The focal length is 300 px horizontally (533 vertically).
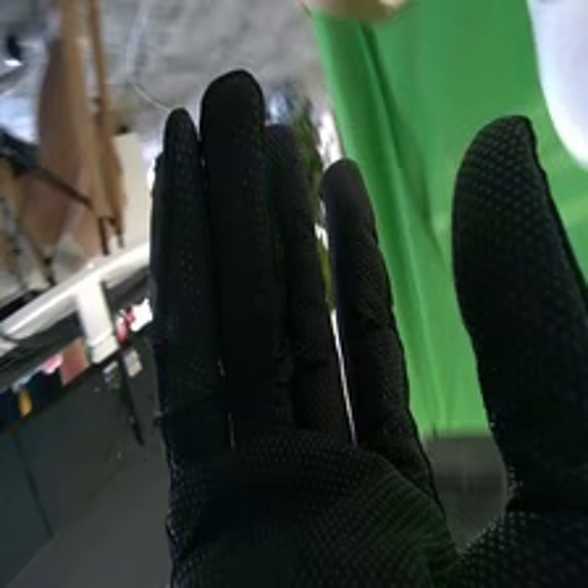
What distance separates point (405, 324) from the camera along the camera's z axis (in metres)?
1.334

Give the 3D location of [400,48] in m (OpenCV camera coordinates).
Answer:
(0.427, -0.564, 1.216)

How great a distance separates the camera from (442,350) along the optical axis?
128.4 cm

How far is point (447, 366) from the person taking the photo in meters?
1.283

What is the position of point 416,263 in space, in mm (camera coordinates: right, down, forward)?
(518, -68, 1285)

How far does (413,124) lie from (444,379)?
63.3cm

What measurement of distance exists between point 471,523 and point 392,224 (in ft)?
3.725

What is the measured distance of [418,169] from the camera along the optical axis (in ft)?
4.067

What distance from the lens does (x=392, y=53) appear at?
1.204m

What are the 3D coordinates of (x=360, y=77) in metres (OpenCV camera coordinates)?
(0.259, -0.488, 1.195)

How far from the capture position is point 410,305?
1315mm

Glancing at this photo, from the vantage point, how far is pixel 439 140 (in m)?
1.184

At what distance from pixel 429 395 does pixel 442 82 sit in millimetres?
744

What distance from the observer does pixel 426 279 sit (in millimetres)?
1274

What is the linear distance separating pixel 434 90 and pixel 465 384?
2.307 feet

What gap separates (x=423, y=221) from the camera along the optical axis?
125.1 centimetres
